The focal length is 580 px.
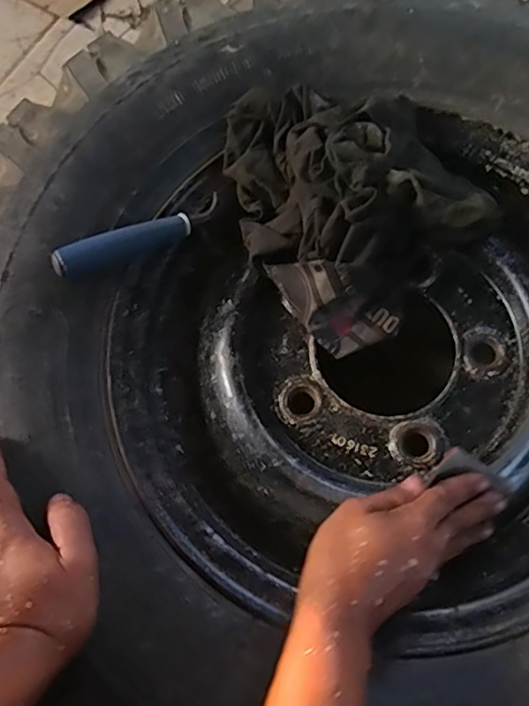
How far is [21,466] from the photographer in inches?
16.16

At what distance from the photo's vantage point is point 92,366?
1.481ft

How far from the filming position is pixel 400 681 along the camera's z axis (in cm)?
37.5

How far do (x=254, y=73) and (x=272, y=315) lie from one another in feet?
0.709

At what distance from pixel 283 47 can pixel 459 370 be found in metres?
0.321

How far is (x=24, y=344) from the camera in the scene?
439mm

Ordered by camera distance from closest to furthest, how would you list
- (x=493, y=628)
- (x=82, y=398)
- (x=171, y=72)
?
(x=493, y=628)
(x=82, y=398)
(x=171, y=72)

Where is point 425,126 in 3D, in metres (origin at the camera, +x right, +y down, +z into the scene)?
(0.145, -0.204, 0.518)

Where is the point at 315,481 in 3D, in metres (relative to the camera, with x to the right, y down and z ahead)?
(0.039, 0.097, 0.435)

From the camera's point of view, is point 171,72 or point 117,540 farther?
point 171,72

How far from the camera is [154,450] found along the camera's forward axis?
1.491ft

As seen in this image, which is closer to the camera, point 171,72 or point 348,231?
point 348,231

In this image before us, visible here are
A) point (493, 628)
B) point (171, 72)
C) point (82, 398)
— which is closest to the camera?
point (493, 628)

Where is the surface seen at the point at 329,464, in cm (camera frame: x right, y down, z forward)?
(5.2, 8.8, 45.6)

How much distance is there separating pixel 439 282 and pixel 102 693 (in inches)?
15.53

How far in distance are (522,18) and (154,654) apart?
0.584 m

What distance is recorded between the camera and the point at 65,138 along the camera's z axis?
49.4 centimetres

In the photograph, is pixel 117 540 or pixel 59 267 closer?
pixel 117 540

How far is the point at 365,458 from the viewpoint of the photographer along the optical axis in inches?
17.94

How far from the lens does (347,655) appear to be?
0.319m

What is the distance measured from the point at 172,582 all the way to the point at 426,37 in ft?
1.628

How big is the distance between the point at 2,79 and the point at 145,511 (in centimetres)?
66.9

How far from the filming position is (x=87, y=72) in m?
0.531
